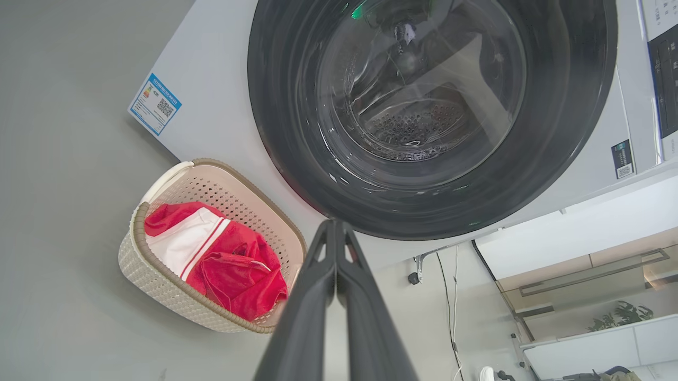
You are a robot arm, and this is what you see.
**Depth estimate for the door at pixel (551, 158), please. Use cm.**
Roughly 33.9 centimetres.

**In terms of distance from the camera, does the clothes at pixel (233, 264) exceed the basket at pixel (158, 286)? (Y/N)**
Y

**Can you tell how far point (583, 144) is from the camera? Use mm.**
312 millimetres or so.

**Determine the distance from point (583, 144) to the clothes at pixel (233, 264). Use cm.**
My estimate is 50.5 centimetres.

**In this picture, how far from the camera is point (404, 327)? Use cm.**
I'd estimate 100.8 centimetres.

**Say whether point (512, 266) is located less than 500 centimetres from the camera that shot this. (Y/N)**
Y

